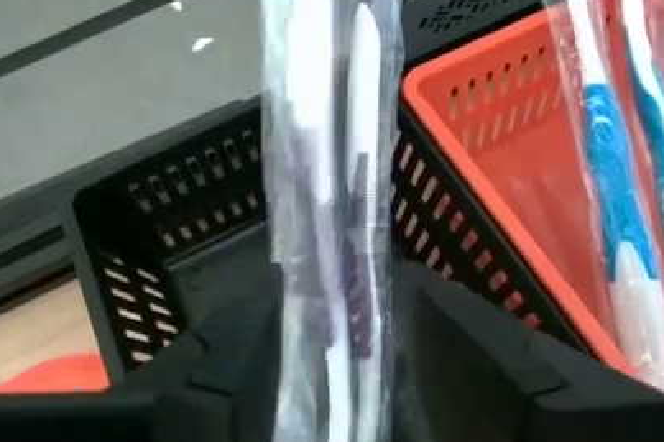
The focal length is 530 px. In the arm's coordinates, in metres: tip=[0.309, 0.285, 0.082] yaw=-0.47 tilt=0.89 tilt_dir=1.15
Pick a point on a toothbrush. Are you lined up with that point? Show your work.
Toothbrush: at (640, 311)
Spot straight below the gripper: (336, 332)
Offset right in the picture ≈ 0.084 m
Offset up in the picture ≈ 0.006 m
Picture right, in the arm's axes = (cos(yaw), sin(yaw)) = (cos(-0.47), sin(-0.47)) = (0.892, -0.453)
Picture up, in the arm's axes = (-sin(yaw), cos(yaw)) = (0.453, 0.892)
Move = offset right · picture right + offset up · picture up = 0.084 · (0.892, -0.453) + 0.006 · (0.453, 0.892) = (0.078, -0.033) m
New position = tip + move = (0.309, 0.285) + (0.078, -0.033) = (0.387, 0.252) m
Length of the move = √(0.078² + (-0.033)²) = 0.085 m
Lined up (within 0.02 m)? 0.085 ≥ 0.02, so no
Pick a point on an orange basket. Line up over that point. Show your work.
Orange basket: at (484, 94)
Spot straight below the gripper: (336, 332)
Offset right in the picture ≈ 0.055 m
Offset up in the picture ≈ 0.082 m
Picture right, in the arm's axes = (cos(yaw), sin(yaw)) = (cos(-0.47), sin(-0.47)) = (0.892, -0.453)
Picture up, in the arm's axes = (-sin(yaw), cos(yaw)) = (0.453, 0.892)
Move = offset right · picture right + offset up · picture up = 0.055 · (0.892, -0.453) + 0.082 · (0.453, 0.892) = (0.086, 0.048) m
New position = tip + move = (0.309, 0.285) + (0.086, 0.048) = (0.395, 0.333) m
Length of the move = √(0.086² + 0.048²) = 0.098 m
Already lined up (within 0.02 m)? 0.098 ≥ 0.02, so no
